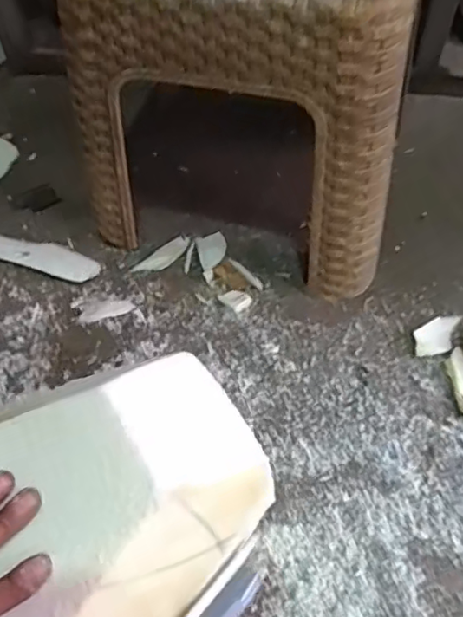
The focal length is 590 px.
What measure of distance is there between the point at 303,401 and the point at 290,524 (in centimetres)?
11.4

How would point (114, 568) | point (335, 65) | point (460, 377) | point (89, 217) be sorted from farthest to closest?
point (89, 217) > point (460, 377) > point (335, 65) > point (114, 568)

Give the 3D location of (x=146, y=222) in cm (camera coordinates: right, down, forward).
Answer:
(-10.1, -10.3, 69.5)

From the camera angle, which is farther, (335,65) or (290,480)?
(290,480)

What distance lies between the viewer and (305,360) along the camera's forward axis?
1.901 ft

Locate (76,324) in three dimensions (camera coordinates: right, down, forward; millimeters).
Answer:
(-161, 17, 604)

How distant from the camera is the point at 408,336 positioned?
0.594 meters

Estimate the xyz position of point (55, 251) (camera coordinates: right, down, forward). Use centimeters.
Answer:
(-19.9, -6.4, 65.5)

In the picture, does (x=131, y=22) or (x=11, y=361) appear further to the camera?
(x=11, y=361)

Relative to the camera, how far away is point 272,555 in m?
0.473

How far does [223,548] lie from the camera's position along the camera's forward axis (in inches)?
15.41

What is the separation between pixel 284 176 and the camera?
2.525ft

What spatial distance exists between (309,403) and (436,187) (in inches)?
15.99

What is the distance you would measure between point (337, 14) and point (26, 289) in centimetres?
41.3

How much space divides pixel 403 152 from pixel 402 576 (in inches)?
20.72

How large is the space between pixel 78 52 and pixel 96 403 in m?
0.301

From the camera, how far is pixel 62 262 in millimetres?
645

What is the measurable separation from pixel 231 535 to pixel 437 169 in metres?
0.591

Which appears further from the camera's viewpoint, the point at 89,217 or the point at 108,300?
the point at 89,217

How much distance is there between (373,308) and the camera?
613mm

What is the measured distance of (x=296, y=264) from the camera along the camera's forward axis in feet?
2.098

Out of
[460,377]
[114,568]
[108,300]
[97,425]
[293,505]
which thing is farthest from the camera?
[108,300]

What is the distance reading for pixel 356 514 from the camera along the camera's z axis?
19.47 inches
